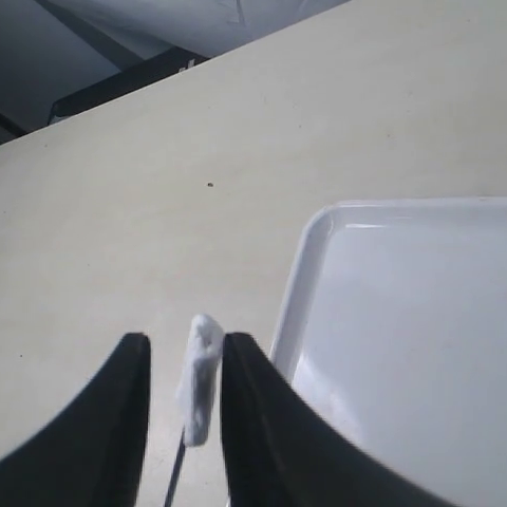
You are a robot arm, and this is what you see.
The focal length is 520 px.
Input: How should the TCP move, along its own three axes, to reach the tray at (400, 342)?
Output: right 133 millimetres, then down 106 millimetres, then forward 177 millimetres
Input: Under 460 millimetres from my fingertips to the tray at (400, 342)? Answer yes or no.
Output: yes
